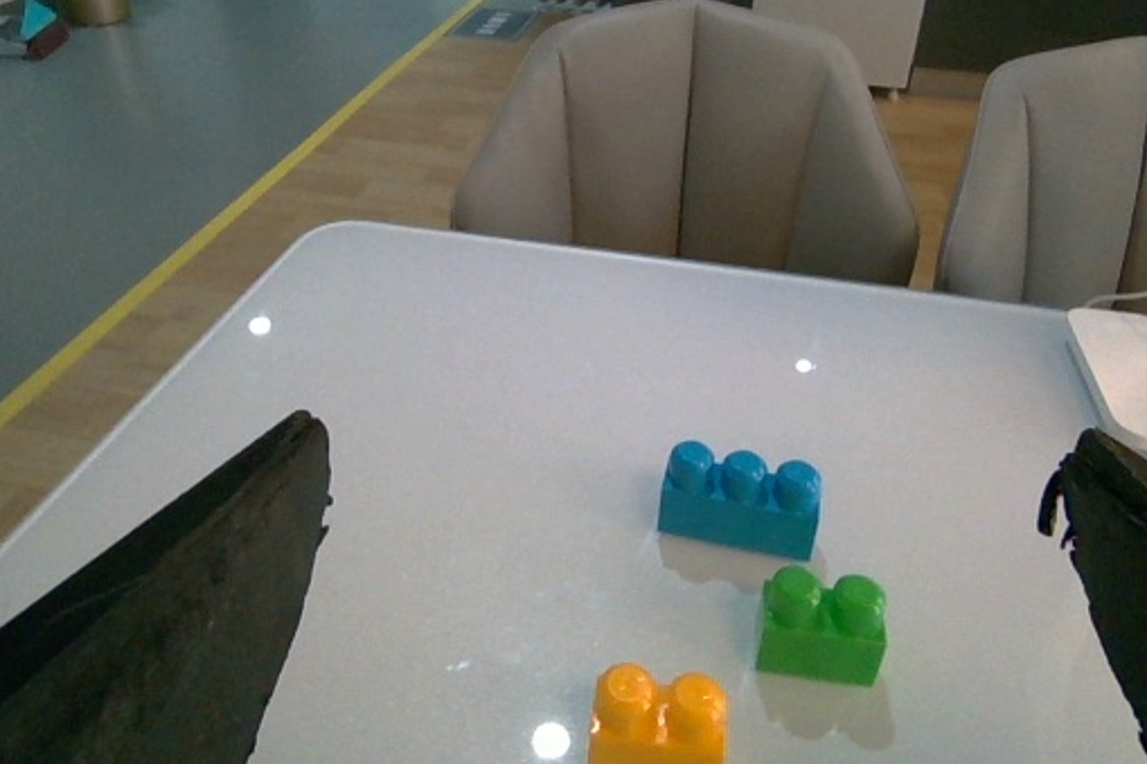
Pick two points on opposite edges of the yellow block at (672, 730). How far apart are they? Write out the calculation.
Physical size ≈ 6.0 cm
Opposite edges: (594, 718), (727, 739)
Apparent size = √((727 - 594)² + (739 - 718)²) = 135 px
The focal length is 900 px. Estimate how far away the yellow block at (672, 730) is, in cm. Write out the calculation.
Depth = focal length · physical size / apparent size = 900 · 6.0 / 135 = 40.0 cm
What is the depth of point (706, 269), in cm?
86.0
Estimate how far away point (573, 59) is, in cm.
89.4
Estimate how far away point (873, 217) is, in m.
0.860
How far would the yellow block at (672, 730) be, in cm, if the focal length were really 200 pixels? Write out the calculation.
Depth = focal length · physical size / apparent size = 200 · 6.0 / 135 = 8.9 cm
